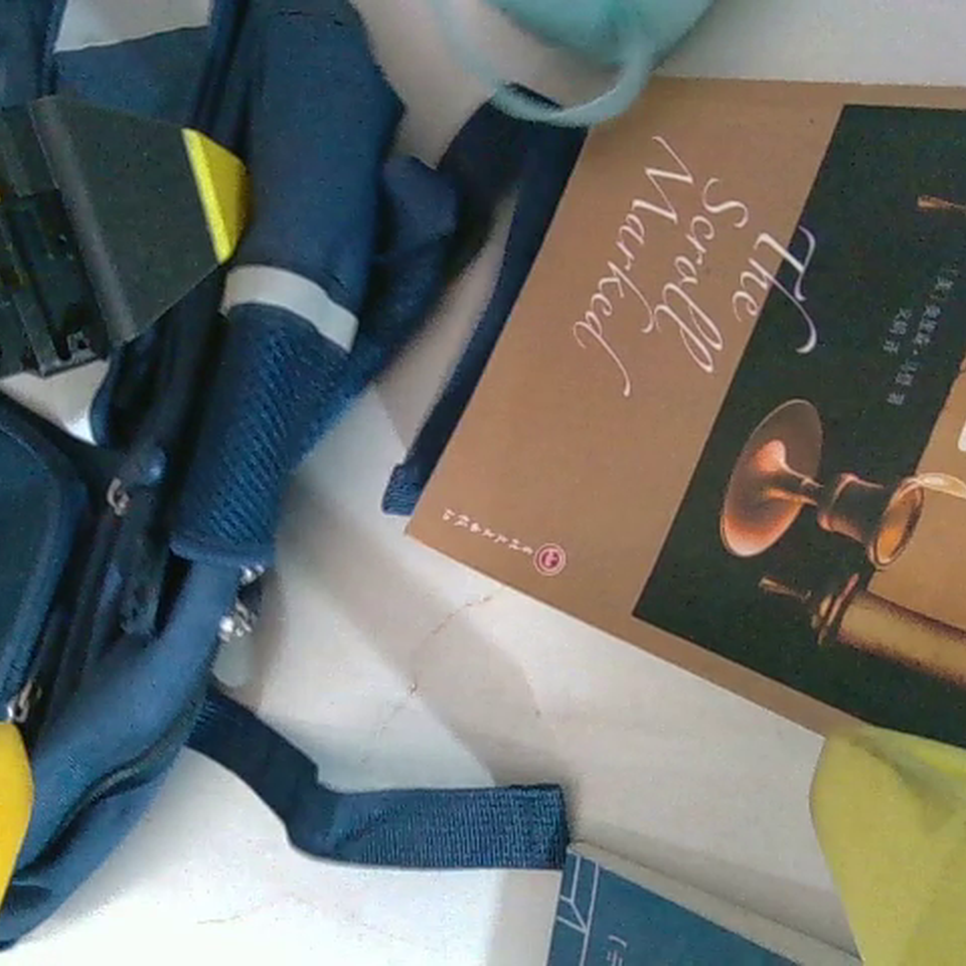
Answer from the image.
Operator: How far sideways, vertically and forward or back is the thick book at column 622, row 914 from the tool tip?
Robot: 5cm to the right, 11cm down and 6cm forward
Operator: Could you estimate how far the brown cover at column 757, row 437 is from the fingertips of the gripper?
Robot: 13cm
